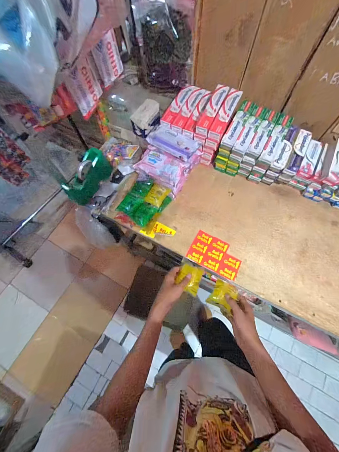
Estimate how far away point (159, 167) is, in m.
0.693
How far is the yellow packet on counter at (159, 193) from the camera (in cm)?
70.3
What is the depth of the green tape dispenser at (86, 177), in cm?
74.0
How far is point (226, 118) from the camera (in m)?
0.669
